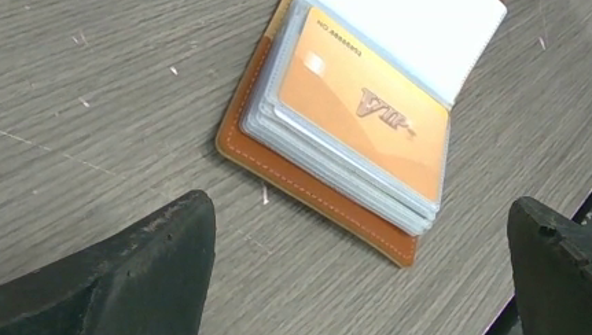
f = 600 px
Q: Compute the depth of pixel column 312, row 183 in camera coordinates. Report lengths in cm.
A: 23.4 cm.
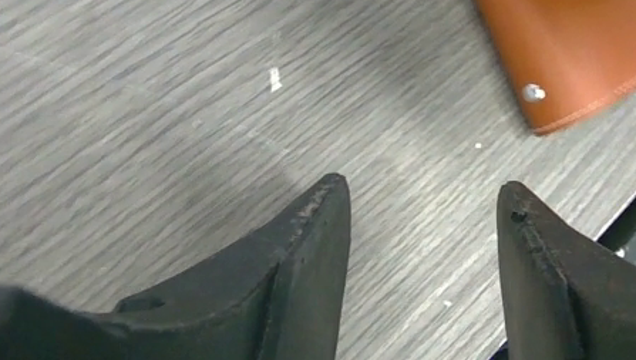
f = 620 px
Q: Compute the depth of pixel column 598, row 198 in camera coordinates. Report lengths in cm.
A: 21.8 cm.
